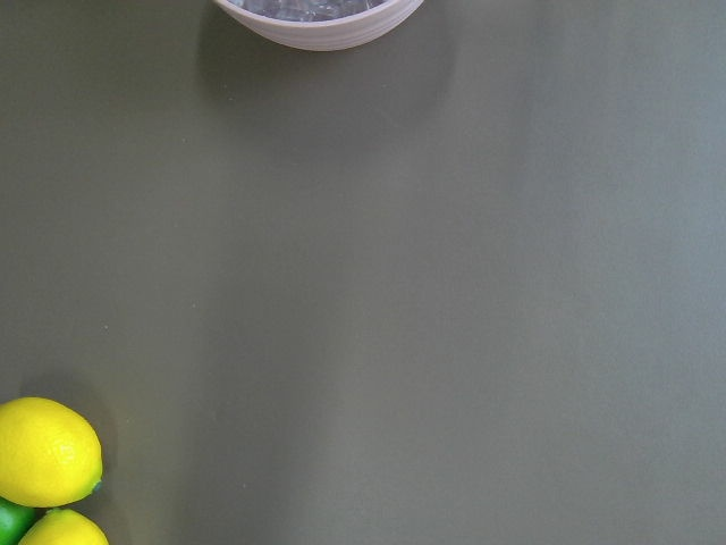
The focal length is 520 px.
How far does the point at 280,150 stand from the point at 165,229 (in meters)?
0.108

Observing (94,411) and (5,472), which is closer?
(5,472)

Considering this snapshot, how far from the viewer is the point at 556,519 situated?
0.361 meters

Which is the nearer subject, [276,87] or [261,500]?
[261,500]

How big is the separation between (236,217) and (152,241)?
6.8 cm

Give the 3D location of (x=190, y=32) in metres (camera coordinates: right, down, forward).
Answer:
(-0.140, -0.191, 0.420)

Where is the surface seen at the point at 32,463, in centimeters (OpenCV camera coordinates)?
(-21.6, 12.5, 34.0)

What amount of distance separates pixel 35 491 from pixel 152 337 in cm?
12.2

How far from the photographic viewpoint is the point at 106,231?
40.9cm

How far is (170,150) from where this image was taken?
41.1 centimetres

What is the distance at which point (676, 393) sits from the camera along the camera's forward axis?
0.363m

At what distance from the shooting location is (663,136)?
15.00 inches

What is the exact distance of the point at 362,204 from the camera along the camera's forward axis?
1.294ft

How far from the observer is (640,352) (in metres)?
0.368

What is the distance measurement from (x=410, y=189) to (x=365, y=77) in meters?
0.094

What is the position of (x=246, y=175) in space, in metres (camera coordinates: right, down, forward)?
(-0.091, -0.073, 0.404)

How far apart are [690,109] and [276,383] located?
0.363 m

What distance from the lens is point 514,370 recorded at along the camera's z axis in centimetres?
37.4

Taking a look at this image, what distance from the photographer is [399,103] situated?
0.400 meters

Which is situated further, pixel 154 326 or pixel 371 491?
pixel 154 326

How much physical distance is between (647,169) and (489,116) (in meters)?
0.120
